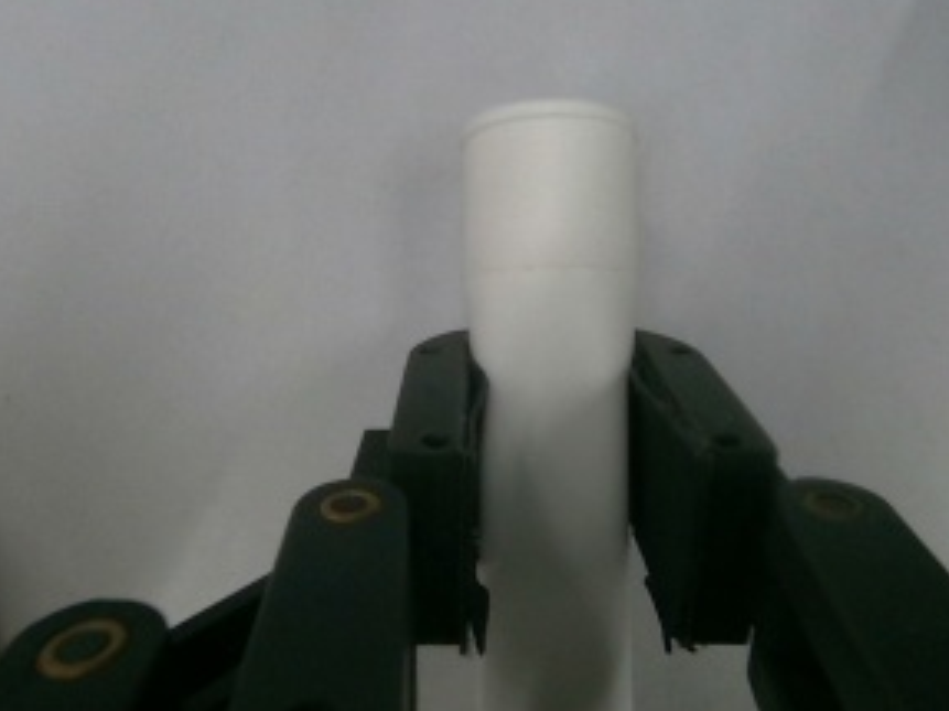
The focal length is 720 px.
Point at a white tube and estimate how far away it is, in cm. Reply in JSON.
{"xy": [550, 388], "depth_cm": 7.8}
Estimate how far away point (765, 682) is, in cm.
7.0
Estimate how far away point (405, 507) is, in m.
0.068
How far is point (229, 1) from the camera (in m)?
0.121
